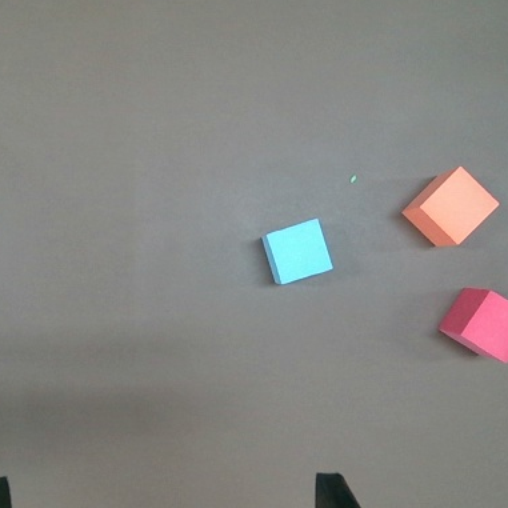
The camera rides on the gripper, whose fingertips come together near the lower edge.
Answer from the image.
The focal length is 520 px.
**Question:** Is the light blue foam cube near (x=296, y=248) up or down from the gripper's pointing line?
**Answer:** Up

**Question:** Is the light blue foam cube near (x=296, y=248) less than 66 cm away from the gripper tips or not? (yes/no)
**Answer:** Yes

